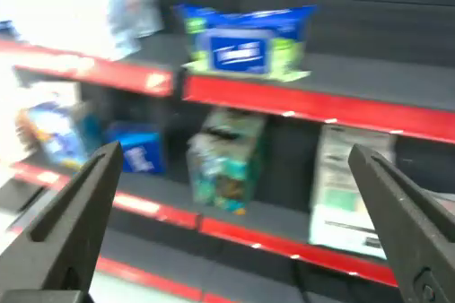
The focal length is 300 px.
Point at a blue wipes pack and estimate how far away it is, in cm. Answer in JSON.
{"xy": [243, 44], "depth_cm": 43.1}
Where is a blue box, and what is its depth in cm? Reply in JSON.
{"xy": [137, 135], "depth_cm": 78.1}
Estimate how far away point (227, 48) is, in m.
0.443
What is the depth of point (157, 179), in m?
0.852
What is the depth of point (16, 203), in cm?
142.4
